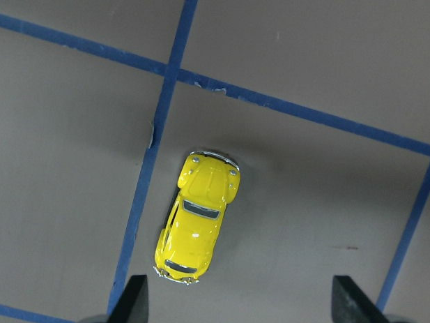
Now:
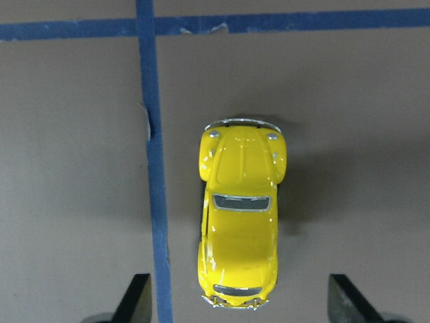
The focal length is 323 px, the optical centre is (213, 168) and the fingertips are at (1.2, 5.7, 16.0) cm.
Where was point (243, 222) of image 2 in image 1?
[198, 223]
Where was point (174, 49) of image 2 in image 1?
[186, 93]
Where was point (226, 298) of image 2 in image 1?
[170, 272]
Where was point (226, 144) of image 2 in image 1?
[202, 168]
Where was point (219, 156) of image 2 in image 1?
[194, 175]
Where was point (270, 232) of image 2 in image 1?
[213, 235]
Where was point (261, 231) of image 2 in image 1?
[208, 232]
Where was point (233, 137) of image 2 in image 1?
[207, 165]
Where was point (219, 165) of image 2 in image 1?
[193, 181]
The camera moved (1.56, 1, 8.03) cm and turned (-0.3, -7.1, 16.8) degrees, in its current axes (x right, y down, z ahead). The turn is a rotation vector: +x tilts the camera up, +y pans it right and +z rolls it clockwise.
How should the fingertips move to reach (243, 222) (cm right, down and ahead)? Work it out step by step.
In image 1: (198, 223)
Lens distortion: small
With the camera's turn undone = (198, 223) rotated by (0.3, 7.1, -16.8) degrees = (254, 218)
Shift in x = 254 - 243 = 11 px
Pixels from centre = 254 - 213 = 41 px
Depth = (focal length * move right - pixels from centre * move ahead) / shift = (323 * 1.56 - 41 * 8.03) / 11 = (503.88 - 329.23) / 11 = 174.65 / 11 = 15.9 cm
Right of the camera = (x - centre x) * depth / focal length = (243 - 213) * 15.9 / 323 = 1.5 cm
Down from the camera = (y - centre y) * depth / focal length = (222 - 168) * 15.9 / 323 = 2.7 cm
From the fingertips = (right, down, depth) - fingertips = (1.5, 2.7, 15.9) - (1.2, 5.7, 16.0) = (0.3, -3.0, -0.1) cm
Between the fingers? no
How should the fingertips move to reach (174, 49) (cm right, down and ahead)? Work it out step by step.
In image 1: (186, 93)
Lens distortion: small
With the camera's turn undone = (186, 93) rotated by (0.3, 7.1, -16.8) degrees = (205, 97)
Shift in y = 97 - 49 = 48 px
Pixels from centre = 97 - 168 = -71 px
Depth = (focal length * move down - pixels from centre * move ahead) / shift = (323 * 1 - (-71) * 8.03) / 48 = (323 - (-570.13)) / 48 = 893.13 / 48 = 18.6 cm
Right of the camera = (x - centre x) * depth / focal length = (174 - 213) * 18.6 / 323 = -2.2 cm
Down from the camera = (y - centre y) * depth / focal length = (49 - 168) * 18.6 / 323 = -6.9 cm
From the fingertips = (right, down, depth) - fingertips = (-2.2, -6.9, 18.6) - (1.2, 5.7, 16.0) = (-3.4, -12.6, 2.6) cm
Between the fingers? no
